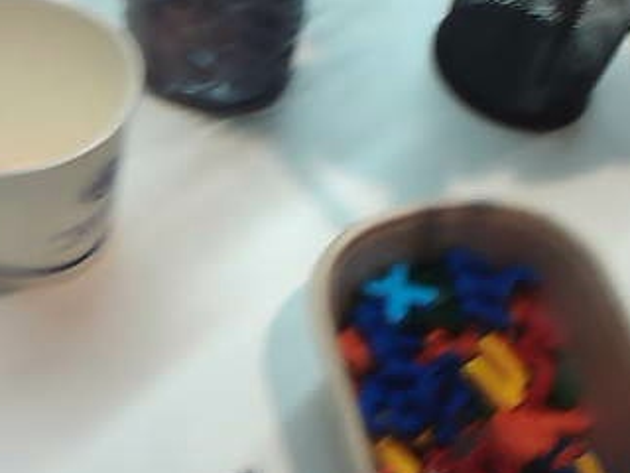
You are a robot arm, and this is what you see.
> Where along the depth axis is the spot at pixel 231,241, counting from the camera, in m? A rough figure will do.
0.36 meters
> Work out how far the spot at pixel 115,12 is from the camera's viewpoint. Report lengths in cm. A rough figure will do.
41 centimeters
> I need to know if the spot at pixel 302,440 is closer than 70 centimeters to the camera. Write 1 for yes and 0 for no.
1
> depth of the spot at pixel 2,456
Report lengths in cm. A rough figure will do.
30 centimeters
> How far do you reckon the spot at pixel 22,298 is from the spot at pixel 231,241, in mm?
75 millimeters
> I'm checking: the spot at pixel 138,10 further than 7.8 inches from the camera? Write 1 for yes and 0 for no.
1
